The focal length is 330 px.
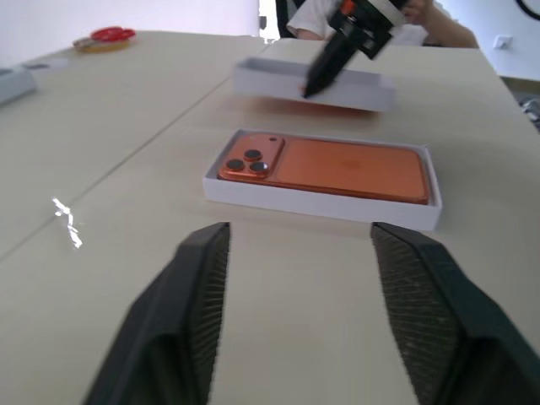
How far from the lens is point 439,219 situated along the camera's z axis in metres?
0.241

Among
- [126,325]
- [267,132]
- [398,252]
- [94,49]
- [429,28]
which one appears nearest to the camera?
[126,325]

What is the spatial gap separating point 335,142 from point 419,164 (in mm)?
73

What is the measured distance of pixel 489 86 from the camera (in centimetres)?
46.0

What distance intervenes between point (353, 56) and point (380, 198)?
172mm

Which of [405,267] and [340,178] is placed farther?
[340,178]

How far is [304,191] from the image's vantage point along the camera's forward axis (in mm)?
247

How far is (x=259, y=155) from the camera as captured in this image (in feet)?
0.885

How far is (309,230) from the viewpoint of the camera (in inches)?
9.32

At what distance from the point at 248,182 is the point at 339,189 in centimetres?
6.9

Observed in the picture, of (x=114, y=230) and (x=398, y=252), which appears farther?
(x=114, y=230)

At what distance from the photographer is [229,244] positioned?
99 mm

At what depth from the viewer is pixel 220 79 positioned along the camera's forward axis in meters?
0.494

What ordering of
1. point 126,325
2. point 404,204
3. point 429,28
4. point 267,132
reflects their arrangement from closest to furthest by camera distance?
point 126,325, point 404,204, point 267,132, point 429,28

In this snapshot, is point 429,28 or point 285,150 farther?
point 429,28

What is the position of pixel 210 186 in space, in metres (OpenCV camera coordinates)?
(-0.047, -0.014, 0.258)

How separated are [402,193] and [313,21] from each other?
1031mm

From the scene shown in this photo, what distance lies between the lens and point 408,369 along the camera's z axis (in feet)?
0.253

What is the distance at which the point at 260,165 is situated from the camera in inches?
10.24

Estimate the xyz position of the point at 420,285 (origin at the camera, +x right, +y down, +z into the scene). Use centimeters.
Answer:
(3.2, 1.7, 7.1)

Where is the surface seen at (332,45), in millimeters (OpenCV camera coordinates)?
(62, -159, 327)

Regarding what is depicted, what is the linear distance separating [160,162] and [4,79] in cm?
31.7

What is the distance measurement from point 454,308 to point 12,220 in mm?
303
